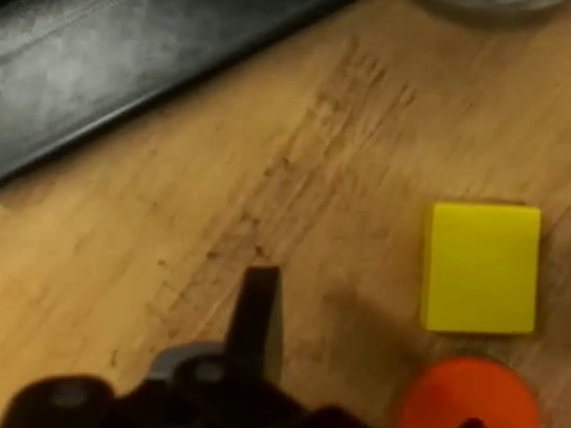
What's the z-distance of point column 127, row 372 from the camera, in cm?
19.6 cm
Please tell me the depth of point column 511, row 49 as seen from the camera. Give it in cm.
19.5 cm
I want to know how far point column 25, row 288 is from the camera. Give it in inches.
7.7 in
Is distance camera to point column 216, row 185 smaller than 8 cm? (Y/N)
N
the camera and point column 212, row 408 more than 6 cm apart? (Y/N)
Y
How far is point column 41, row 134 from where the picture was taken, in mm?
178 mm
